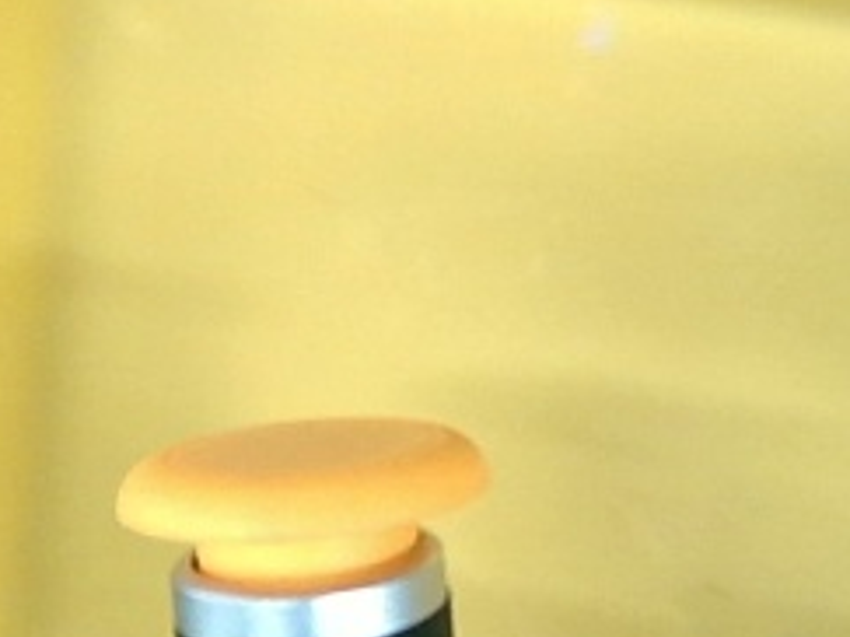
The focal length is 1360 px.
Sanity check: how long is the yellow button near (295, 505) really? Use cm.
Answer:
3.9
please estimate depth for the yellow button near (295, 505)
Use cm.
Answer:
14.1
